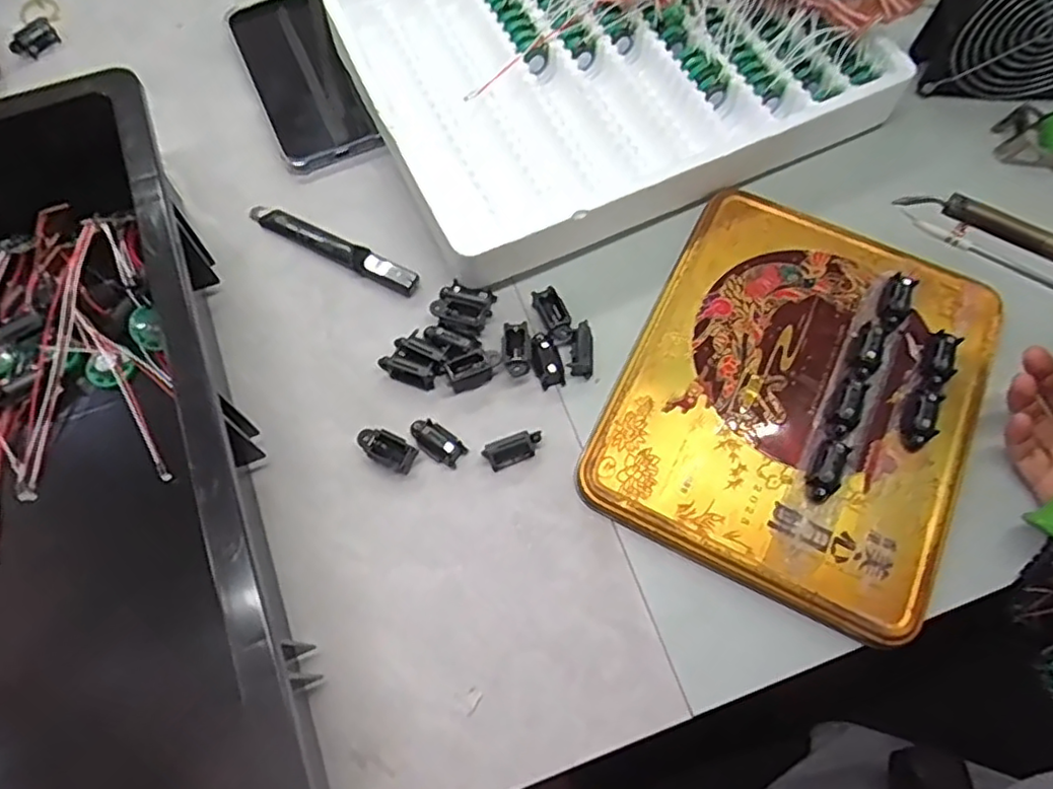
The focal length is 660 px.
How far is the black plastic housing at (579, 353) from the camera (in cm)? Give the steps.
Endpoints: (585, 320), (585, 379)
Physical size ≈ 3.7 cm
Size in the image = 379 - 320 = 59 px
Depth = focal length · physical size / size in the image = 660 · 3.7 / 59 = 41.4 cm
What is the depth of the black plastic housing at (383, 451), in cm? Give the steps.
Endpoints: (357, 434), (414, 461)
Physical size ≈ 3.7 cm
Size in the image = √((414 - 357)² + (461 - 434)²) = 63 px
Depth = focal length · physical size / size in the image = 660 · 3.7 / 63 = 38.8 cm
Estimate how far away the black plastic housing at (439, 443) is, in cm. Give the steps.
Endpoints: (412, 423), (458, 458)
Physical size ≈ 3.4 cm
Size in the image = √((458 - 412)² + (458 - 423)²) = 58 px
Depth = focal length · physical size / size in the image = 660 · 3.4 / 58 = 38.7 cm
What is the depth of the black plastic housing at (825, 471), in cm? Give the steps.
Endpoints: (835, 440), (815, 504)
Physical size ≈ 3.7 cm
Size in the image = √((835 - 815)² + (504 - 440)²) = 67 px
Depth = focal length · physical size / size in the image = 660 · 3.7 / 67 = 36.4 cm
